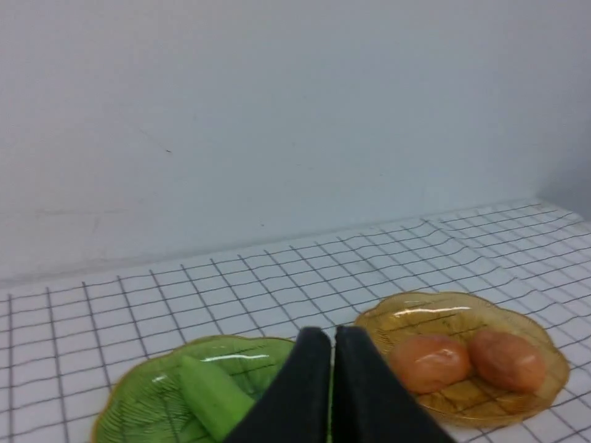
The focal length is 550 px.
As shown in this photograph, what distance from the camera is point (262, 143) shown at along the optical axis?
886mm

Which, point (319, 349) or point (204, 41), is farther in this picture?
point (204, 41)

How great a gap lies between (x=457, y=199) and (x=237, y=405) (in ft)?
2.482

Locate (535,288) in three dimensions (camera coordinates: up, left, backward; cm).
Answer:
(-10.9, -38.6, -87.9)

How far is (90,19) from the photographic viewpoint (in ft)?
2.302

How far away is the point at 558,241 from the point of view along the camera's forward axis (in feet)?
3.469

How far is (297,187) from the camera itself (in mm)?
957

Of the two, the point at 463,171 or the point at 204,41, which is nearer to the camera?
the point at 204,41

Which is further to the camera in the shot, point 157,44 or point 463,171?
point 463,171

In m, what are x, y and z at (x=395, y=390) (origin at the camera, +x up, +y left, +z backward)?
(-0.027, -0.016, -0.087)

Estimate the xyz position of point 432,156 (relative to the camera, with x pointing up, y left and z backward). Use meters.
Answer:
(0.124, -0.262, -1.053)

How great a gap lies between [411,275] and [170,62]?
48.5 cm

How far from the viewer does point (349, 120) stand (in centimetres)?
93.4

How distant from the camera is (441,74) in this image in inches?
38.10

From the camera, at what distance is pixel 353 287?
2.771 feet

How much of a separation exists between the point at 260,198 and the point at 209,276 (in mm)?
166

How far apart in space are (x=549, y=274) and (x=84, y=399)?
2.424ft

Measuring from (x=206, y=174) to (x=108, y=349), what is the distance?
310mm

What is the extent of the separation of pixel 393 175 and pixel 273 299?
0.376 m

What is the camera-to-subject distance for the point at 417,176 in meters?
1.061

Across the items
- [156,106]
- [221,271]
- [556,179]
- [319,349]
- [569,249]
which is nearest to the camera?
[319,349]

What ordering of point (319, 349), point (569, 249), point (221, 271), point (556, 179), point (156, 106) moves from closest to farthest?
1. point (319, 349)
2. point (156, 106)
3. point (221, 271)
4. point (569, 249)
5. point (556, 179)

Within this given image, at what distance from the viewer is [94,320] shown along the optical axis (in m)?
0.730
